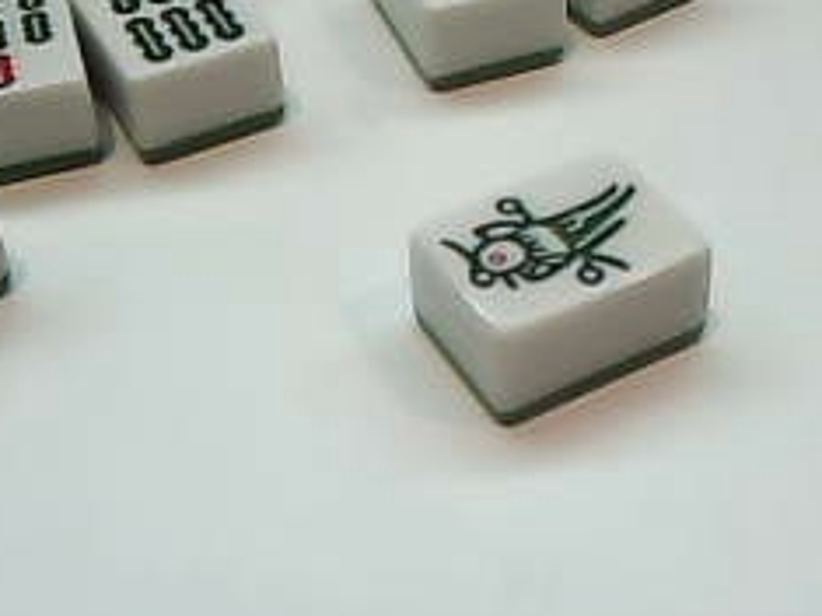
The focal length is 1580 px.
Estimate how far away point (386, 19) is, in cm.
36.5
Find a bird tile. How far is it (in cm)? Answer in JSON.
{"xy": [564, 292], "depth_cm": 26.0}
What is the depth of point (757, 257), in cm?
29.7
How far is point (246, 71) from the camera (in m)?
0.324
